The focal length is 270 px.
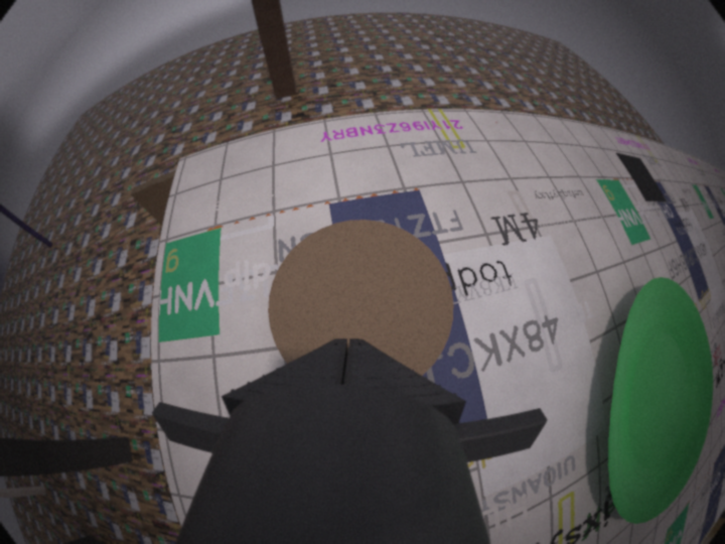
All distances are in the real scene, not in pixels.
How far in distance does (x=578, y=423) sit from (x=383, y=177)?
0.211 m

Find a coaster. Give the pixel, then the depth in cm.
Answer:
[363, 293], 14.6 cm

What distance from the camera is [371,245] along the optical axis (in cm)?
15.7

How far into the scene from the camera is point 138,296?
1119mm

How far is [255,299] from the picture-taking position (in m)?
0.149

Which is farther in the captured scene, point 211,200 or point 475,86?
point 475,86

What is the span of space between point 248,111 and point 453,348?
7.042ft

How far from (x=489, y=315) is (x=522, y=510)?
12.5 centimetres

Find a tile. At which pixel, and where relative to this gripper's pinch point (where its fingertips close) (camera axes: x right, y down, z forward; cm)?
(641,177), offset (34.9, -14.6, 9.2)

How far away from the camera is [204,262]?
0.159 m

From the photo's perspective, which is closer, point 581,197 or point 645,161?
point 581,197

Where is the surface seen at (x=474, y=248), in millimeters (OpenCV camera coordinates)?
(70, -15, 160)

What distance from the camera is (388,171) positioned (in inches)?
7.24

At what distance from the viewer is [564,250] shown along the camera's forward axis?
15.9 centimetres

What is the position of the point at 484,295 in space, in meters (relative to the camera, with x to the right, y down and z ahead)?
(0.071, 0.014, 0.148)

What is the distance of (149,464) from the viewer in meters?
0.790

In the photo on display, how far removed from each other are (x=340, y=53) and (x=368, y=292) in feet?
9.160

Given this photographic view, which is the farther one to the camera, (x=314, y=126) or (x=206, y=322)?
(x=314, y=126)

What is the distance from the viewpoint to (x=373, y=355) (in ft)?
0.286
